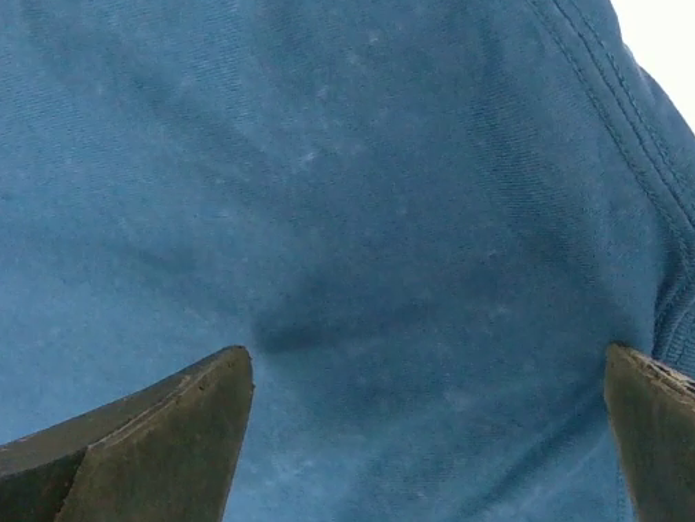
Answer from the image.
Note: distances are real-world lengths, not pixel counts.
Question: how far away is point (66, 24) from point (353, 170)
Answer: Around 7.6 centimetres

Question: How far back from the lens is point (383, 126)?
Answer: Around 14.0 centimetres

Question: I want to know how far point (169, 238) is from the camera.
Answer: Around 16.2 centimetres

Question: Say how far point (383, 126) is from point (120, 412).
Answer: Around 8.1 centimetres

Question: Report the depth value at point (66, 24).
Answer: Around 15.1 centimetres

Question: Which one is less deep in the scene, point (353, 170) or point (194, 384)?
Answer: Point (194, 384)

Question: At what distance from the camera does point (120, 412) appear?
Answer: Around 10.4 centimetres

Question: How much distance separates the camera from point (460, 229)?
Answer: Around 14.2 centimetres

